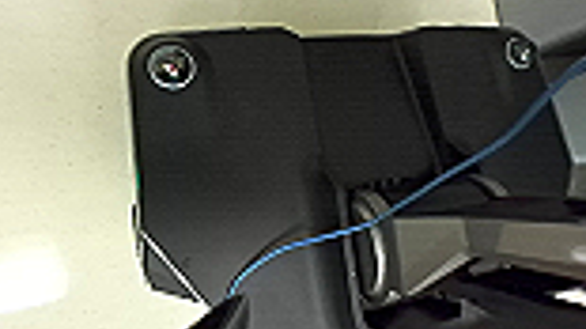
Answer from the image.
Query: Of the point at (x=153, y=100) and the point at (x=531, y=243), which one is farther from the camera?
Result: the point at (x=153, y=100)
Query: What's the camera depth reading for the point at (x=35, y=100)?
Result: 64.7cm
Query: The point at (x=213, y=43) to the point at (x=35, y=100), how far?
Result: 43.0cm
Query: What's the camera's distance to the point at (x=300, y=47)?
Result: 46.5cm
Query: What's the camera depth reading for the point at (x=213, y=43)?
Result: 44.4cm
